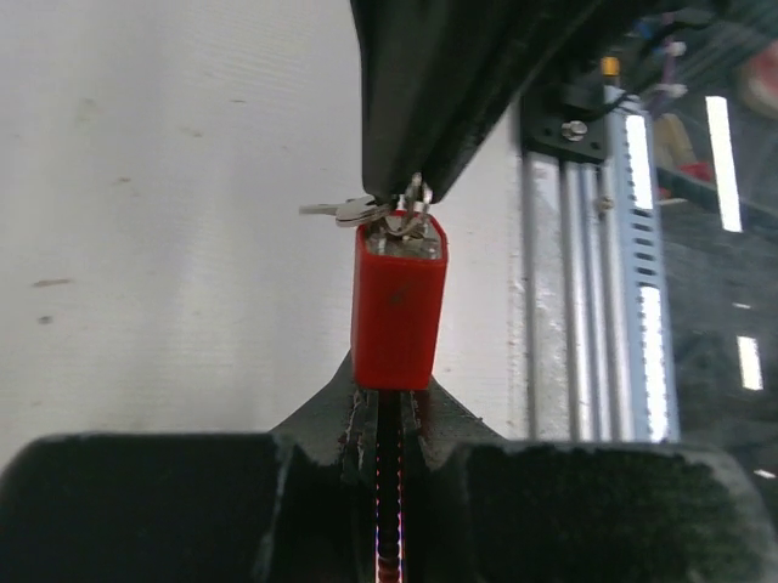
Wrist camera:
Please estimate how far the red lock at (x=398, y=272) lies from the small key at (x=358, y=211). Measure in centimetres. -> 2.1
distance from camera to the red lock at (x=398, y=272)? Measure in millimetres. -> 91
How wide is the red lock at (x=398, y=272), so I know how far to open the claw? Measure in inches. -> 0.7
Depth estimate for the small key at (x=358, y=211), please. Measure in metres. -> 0.104
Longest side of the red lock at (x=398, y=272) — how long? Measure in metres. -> 0.032
